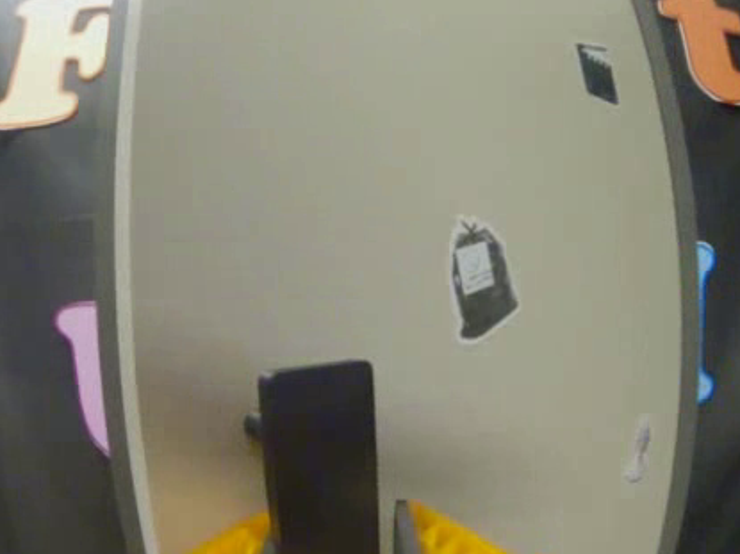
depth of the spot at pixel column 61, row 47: 33 in
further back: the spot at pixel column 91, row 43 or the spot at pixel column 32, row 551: the spot at pixel column 91, row 43
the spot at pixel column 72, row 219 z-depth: 32 in
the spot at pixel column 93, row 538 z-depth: 29 in
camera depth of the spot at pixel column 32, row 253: 31 in
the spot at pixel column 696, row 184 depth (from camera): 33 in
